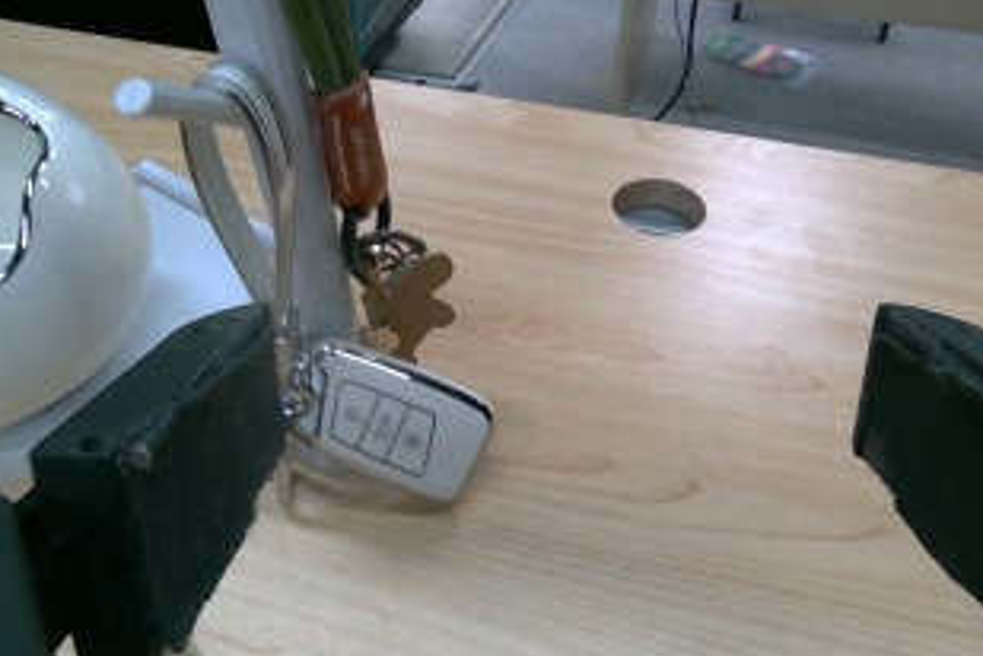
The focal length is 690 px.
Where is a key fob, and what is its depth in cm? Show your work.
Location: (389, 418)
Edge pixels: (303, 383), (480, 457)
Size in pixels = √((480 - 303)² + (457 - 383)²) = 192 px
Real size ≈ 6.3 cm
Distance = focal length × real size / size in pixels = 690 × 6.3 / 192 = 22.6 cm
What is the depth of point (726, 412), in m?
0.275
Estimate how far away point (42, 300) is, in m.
0.212
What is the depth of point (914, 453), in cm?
8.0
